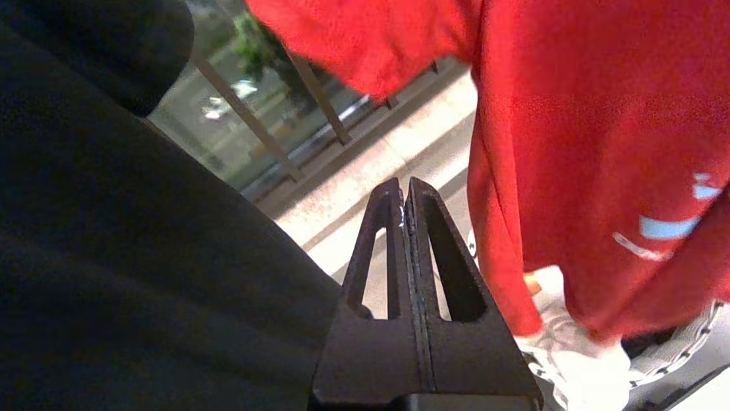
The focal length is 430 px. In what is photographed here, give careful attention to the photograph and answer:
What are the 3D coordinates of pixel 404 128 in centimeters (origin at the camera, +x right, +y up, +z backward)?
(8.4, 16.6, -93.0)

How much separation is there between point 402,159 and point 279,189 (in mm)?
266

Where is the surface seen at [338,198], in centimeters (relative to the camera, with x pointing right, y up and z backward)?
(-5.5, 1.5, -90.9)

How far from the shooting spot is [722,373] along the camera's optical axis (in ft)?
2.00

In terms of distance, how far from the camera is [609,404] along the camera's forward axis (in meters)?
0.57

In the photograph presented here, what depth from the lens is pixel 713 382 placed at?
1.999 feet

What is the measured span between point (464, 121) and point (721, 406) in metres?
0.63

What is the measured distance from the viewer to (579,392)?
0.58 m

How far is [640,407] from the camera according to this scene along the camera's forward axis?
637mm

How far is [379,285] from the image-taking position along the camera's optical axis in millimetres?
1087

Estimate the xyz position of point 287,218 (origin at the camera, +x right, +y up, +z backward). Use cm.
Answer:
(-16.8, -2.8, -92.7)

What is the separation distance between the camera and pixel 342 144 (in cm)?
89.0

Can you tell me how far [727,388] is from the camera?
60.2 cm

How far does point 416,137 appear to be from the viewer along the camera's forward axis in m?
0.91
